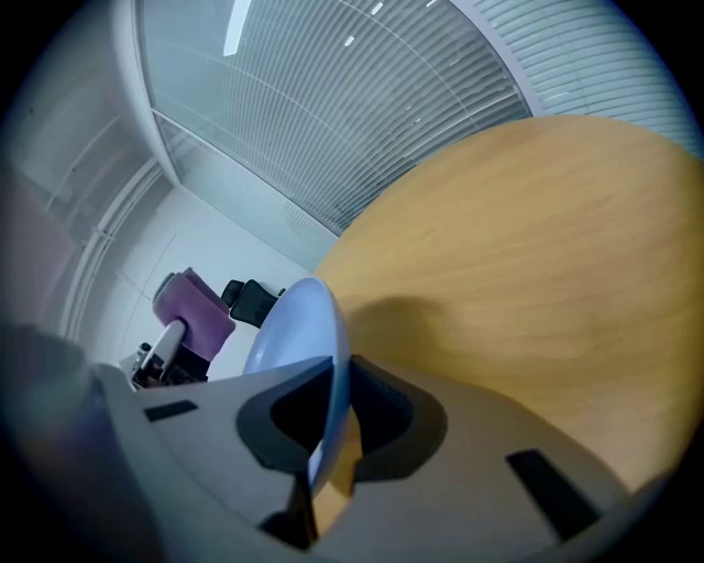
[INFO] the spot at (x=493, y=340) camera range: 10.0 centimetres
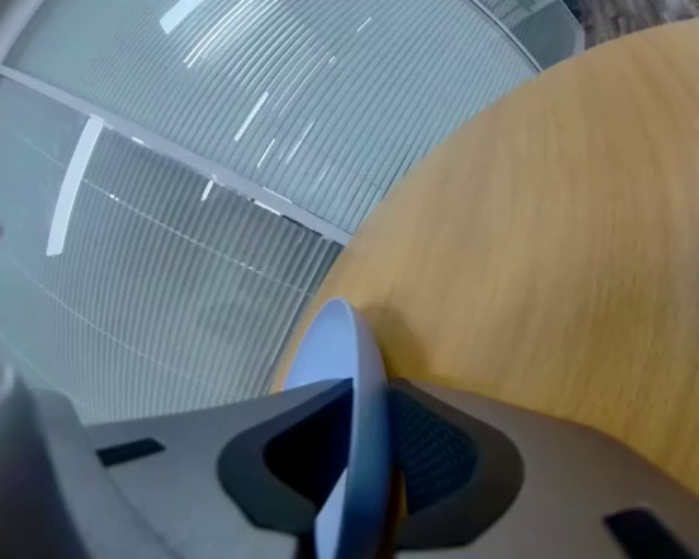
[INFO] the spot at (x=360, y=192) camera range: 55.5 centimetres
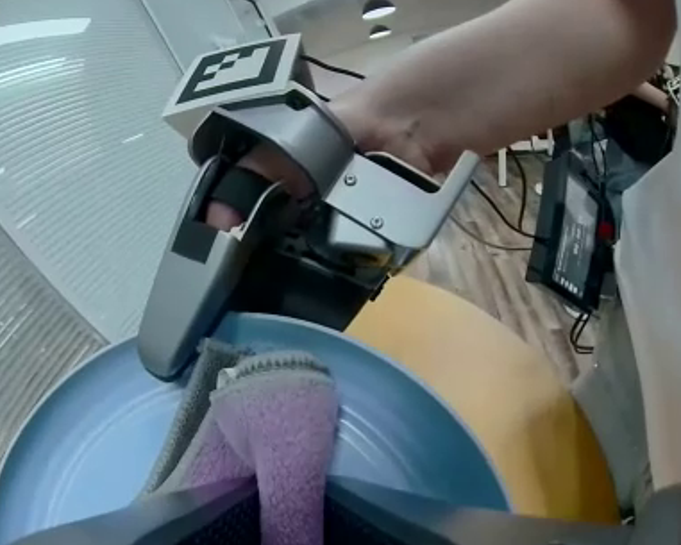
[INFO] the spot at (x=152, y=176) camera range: 85.9 centimetres
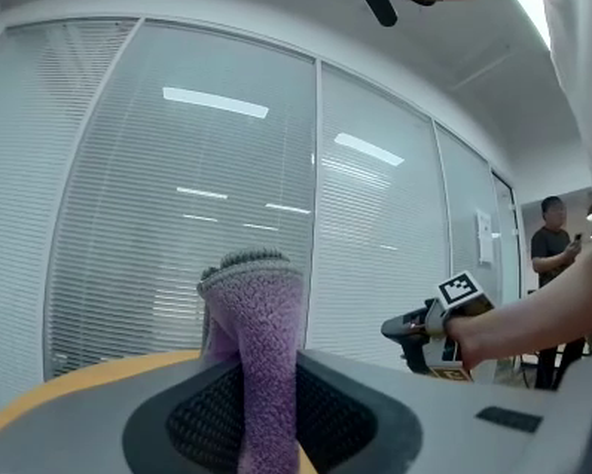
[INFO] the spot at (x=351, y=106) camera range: 126.3 centimetres
